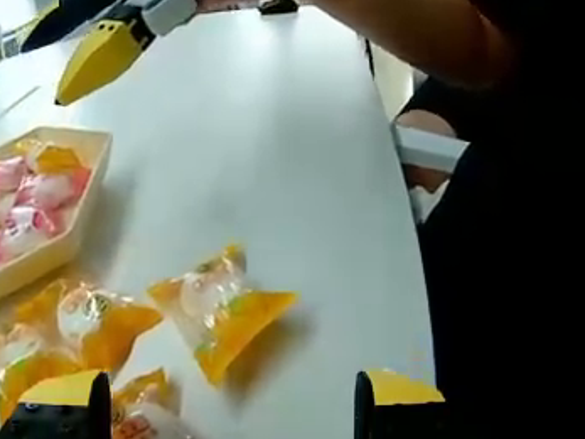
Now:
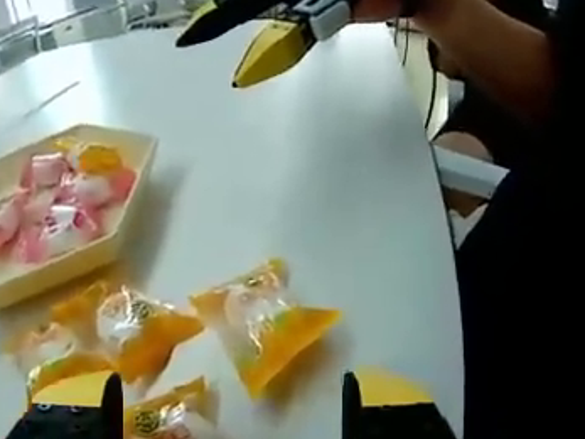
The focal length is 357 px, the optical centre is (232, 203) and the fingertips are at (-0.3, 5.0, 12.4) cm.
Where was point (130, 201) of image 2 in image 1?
[85, 198]
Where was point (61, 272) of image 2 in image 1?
[22, 273]
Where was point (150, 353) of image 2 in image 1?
[111, 347]
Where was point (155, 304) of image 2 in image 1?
[113, 298]
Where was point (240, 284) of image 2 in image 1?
[194, 272]
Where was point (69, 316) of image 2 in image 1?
[32, 316]
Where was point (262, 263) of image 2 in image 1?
[218, 250]
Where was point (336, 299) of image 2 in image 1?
[293, 281]
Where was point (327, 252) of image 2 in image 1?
[284, 235]
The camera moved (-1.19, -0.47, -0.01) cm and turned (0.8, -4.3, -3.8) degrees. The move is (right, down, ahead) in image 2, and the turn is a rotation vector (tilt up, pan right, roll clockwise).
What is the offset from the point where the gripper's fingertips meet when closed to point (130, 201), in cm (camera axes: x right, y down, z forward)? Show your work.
In image 1: (85, 198)
Lens distortion: too large to triangulate
Depth ≈ 21.5 cm
Right of the camera ≈ -6.3 cm
Down from the camera ≈ -0.1 cm
From the fingertips = (right, down, depth) − fingertips = (-6.3, -0.1, 21.5) − (-0.3, 5.0, 12.4) = (-6.0, -5.1, 9.1) cm
If I closed now, would that point be between the fingertips? no
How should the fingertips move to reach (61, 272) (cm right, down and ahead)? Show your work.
In image 1: (22, 273)
Lens distortion: too large to triangulate
Depth ≈ 18.6 cm
Right of the camera ≈ -9.8 cm
Down from the camera ≈ 4.0 cm
From the fingertips = (right, down, depth) − fingertips = (-9.8, 4.0, 18.6) − (-0.3, 5.0, 12.4) = (-9.5, -1.0, 6.2) cm
If I closed now, would that point be between the fingertips? no
